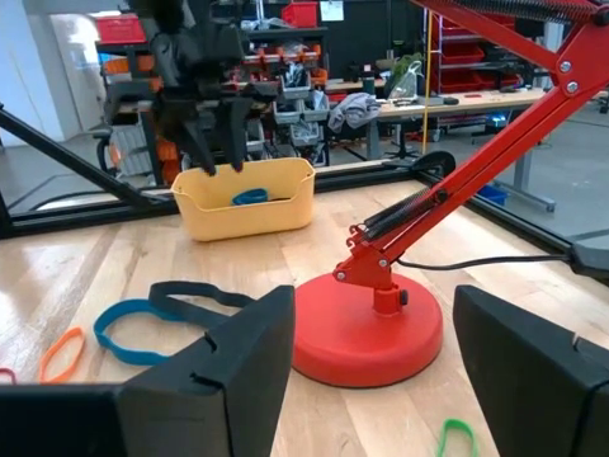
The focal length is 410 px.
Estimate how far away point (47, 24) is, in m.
4.44
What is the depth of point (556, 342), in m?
0.07
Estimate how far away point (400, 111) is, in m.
2.33
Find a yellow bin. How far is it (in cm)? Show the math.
Position in the image: (217, 221)
Endpoints: (178, 207), (312, 190)
Apparent span = √((312 - 178)² + (207 - 190)²) = 135 px
Actual span ≈ 18.4 cm
Distance = focal length · actual span / apparent span = 410 · 18.4 / 135 = 55.9 cm
